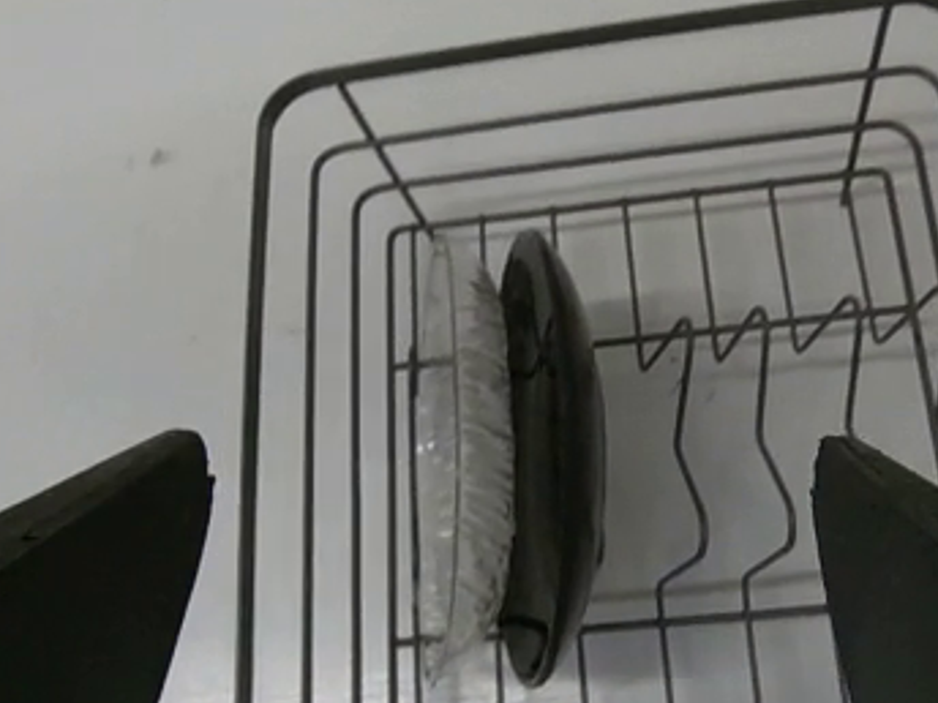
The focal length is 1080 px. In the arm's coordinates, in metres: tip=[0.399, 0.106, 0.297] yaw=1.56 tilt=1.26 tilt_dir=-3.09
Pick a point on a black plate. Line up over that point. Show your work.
Black plate: pixel (557, 391)
Where the gripper would land: (672, 643)
Error right in the image ≈ -0.021 m
Error up in the image ≈ 0.059 m
Image right, in the arm's axes = (cos(yaw), sin(yaw)) = (cos(1.56), sin(1.56)) = (0.011, 1.000)
Image up, in the arm's axes = (-sin(yaw), cos(yaw)) = (-1.000, 0.011)
Move = error right × image right + error up × image up = -0.021 × (0.011, 1.000) + 0.059 × (-1.000, 0.011) = (-0.059, -0.020) m
New position = tip + move = (0.399, 0.106) + (-0.059, -0.020) = (0.340, 0.086) m
Distance to move = √((-0.059)² + (-0.020)²) = 0.062 m
Lined up before the move (within 0.02 m)? 0.062 ≥ 0.02, so no
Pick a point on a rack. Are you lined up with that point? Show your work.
Rack: pixel (775, 192)
Where the gripper would land: (672, 643)
Error right in the image ≈ 0.051 m
Error up in the image ≈ 0.187 m
Image right, in the arm's axes = (cos(yaw), sin(yaw)) = (cos(1.56), sin(1.56)) = (0.011, 1.000)
Image up, in the arm's axes = (-sin(yaw), cos(yaw)) = (-1.000, 0.011)
Move = error right × image right + error up × image up = 0.051 × (0.011, 1.000) + 0.187 × (-1.000, 0.011) = (-0.186, 0.053) m
New position = tip + move = (0.399, 0.106) + (-0.186, 0.053) = (0.213, 0.159) m
Distance to move = √((-0.186)² + 0.053²) = 0.193 m
Lined up (within 0.02 m)? 0.193 ≥ 0.02, so no
